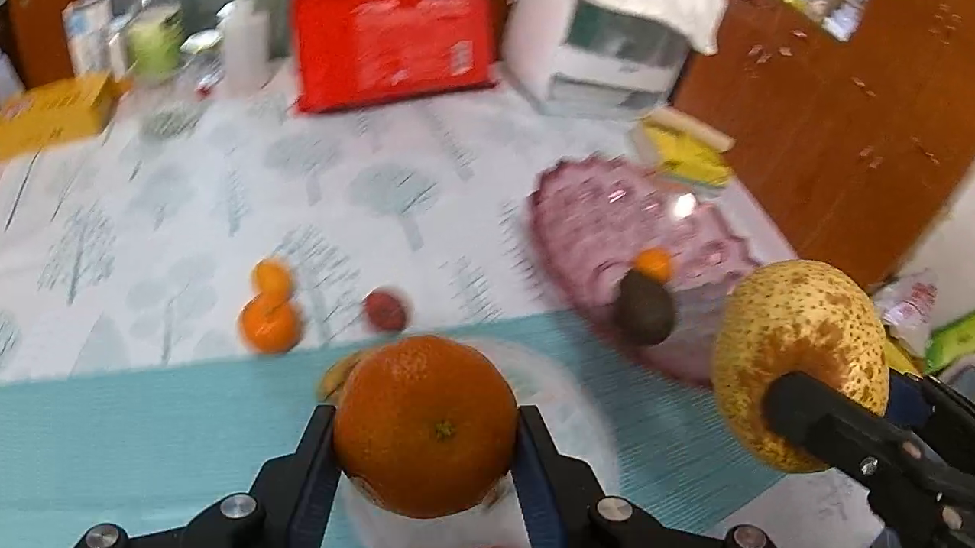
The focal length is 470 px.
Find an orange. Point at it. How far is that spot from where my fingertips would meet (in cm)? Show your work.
Where the fingertips would meet: at (418, 422), depth ≈ 13.1 cm
Orange: at (423, 425), depth ≈ 9.7 cm
Ahead = object depth - fingertip depth = 9.7 - 13.1 = -3.4 cm
Right of the fingertips ≈ 0.1 cm
Down from the fingertips ≈ -0.8 cm
Distance = √(ahead² + right² + down²) = √((-3.4)² + 0.1² + (-0.8)²) = 3.5 cm
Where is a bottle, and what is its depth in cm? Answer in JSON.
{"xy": [156, 14], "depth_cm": 45.5}
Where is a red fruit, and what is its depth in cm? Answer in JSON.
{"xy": [385, 308], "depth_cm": 34.9}
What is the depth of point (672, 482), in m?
0.32
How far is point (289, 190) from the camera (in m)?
0.45
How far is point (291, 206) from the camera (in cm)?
43.6
